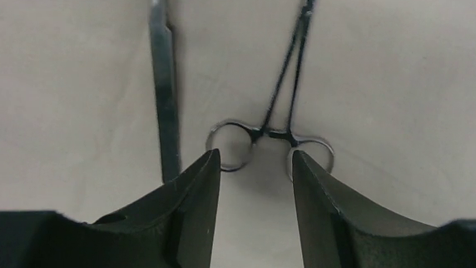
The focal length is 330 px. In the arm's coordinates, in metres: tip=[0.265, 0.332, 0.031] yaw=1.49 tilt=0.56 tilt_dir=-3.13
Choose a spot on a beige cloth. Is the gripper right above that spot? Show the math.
Beige cloth: at (410, 89)
Going straight down, the gripper lands at: (257, 146)
Gap right in the picture ≈ 0.070 m
Gap up in the picture ≈ 0.030 m
Picture right, in the arm's axes = (cos(yaw), sin(yaw)) = (cos(1.49), sin(1.49)) = (0.081, 0.997)
Picture up, in the arm's axes = (-sin(yaw), cos(yaw)) = (-0.997, 0.081)
Move = gap right · picture right + gap up · picture up = 0.070 · (0.081, 0.997) + 0.030 · (-0.997, 0.081) = (-0.024, 0.072) m
Goal = tip + move = (0.265, 0.332) + (-0.024, 0.072) = (0.241, 0.404) m
Distance to move = √((-0.024)² + 0.072²) = 0.076 m
Lined up (within 0.02 m)? 0.076 ≥ 0.02, so no
